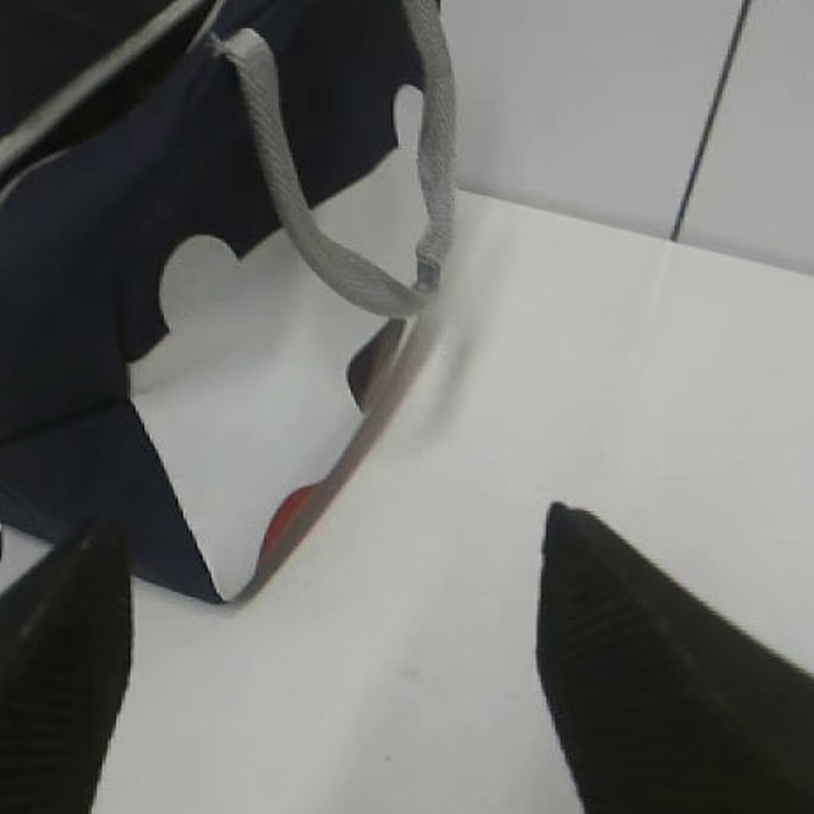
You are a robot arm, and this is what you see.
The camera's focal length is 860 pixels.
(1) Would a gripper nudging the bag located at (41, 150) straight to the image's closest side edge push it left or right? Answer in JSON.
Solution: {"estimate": "left"}
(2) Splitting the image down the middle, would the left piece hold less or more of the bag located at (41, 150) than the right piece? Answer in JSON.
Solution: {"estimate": "more"}
